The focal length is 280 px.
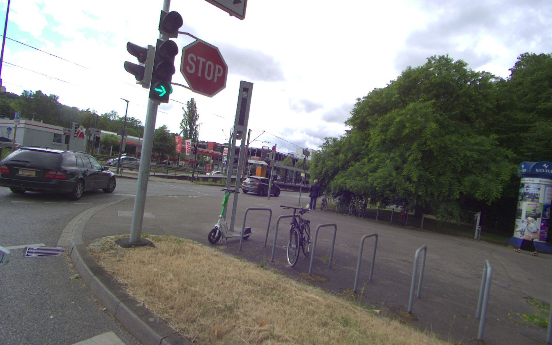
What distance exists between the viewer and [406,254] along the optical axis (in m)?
8.38

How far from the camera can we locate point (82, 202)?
9.14 m

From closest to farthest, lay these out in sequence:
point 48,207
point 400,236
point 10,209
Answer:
point 10,209 < point 48,207 < point 400,236

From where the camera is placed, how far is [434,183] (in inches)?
615

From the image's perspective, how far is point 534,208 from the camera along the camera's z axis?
13360 millimetres

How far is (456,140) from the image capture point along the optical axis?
1604cm

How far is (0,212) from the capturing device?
6232mm

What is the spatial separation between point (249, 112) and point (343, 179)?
10879 millimetres

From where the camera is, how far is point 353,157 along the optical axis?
63.9ft

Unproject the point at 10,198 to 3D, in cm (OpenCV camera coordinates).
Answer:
(-758, 49, 806)

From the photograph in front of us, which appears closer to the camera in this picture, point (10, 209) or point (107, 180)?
point (10, 209)

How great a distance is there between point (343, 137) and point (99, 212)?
17610mm

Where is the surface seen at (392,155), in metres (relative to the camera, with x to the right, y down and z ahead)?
(6.42, -1.33, 15.77)

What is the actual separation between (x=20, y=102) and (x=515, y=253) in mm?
102885

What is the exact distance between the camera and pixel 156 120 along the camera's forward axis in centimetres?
469

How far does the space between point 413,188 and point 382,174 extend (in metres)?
1.67

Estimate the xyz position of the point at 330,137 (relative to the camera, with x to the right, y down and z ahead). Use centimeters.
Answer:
(400, -305, 2124)

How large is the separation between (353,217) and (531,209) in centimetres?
825

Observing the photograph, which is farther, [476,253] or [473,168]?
[473,168]

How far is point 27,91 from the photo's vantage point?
252 feet

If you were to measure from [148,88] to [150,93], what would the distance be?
5.9 inches

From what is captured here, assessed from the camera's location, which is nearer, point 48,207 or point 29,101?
point 48,207

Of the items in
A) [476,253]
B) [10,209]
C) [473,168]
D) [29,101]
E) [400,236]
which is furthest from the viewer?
[29,101]
